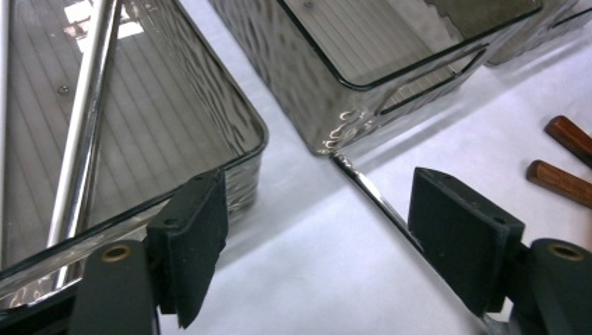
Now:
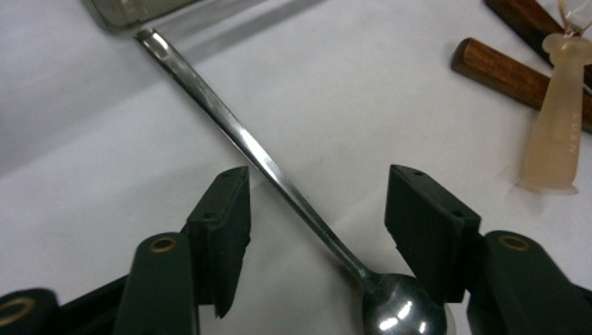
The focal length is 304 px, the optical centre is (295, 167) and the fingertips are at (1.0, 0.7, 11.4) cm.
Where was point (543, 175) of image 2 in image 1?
out of view
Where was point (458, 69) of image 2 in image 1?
[533, 180]
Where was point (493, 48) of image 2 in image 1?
[558, 167]
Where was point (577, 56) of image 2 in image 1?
out of view
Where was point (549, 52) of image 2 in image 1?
out of view
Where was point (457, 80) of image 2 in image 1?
[532, 187]
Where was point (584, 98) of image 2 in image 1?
out of view
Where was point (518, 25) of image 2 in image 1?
[575, 150]
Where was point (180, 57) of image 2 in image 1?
[357, 170]
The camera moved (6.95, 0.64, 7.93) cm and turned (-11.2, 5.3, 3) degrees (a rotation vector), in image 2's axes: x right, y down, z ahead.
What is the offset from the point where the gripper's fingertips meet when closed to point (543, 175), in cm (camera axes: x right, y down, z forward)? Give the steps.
In image 1: out of view, so can't triangulate
Depth by eye: about 13.5 cm
Right of the camera = (x - centre x) * depth / focal length = (543 - 295) * 13.5 / 304 = 11.0 cm
Down from the camera = (y - centre y) * depth / focal length = (175 - 167) * 13.5 / 304 = 0.4 cm
Offset = (right, down, depth) - fingertips = (11.0, 0.4, 13.5) - (1.0, 0.7, 11.4) = (10.0, -0.3, 2.1) cm
Between the fingers? no
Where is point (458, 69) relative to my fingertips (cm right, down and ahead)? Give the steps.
In image 1: (533, 180)
Lens distortion: small
Corrected for the turn = (533, 180) rotated by (11.2, -5.3, -3) degrees = (492, 110)
Parallax in y = 110 - 69 = 41 px
Pixels from centre = 110 - 167 = -57 px
Depth = (focal length * move down - pixels from centre * move ahead) / parallax = (304 * 0.64 - (-57) * 7.93) / 41 = (194.56 - (-452.01)) / 41 = 646.57 / 41 = 15.8 cm
Right of the camera = (x - centre x) * depth / focal length = (458 - 295) * 15.8 / 304 = 8.5 cm
Down from the camera = (y - centre y) * depth / focal length = (69 - 167) * 15.8 / 304 = -5.1 cm
Offset = (right, down, depth) - fingertips = (8.5, -5.1, 15.8) - (1.0, 0.7, 11.4) = (7.5, -5.8, 4.4) cm
Between the fingers? no
